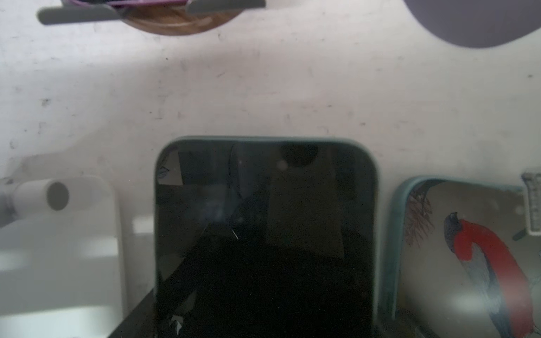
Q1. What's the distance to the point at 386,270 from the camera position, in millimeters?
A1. 95 mm.

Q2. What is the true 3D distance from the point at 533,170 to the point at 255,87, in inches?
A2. 4.7 in.

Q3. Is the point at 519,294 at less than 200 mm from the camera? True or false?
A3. True.

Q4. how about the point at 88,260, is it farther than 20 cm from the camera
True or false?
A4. False.

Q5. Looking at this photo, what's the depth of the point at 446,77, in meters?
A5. 0.103 m.

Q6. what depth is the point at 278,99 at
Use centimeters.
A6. 9.9 cm.

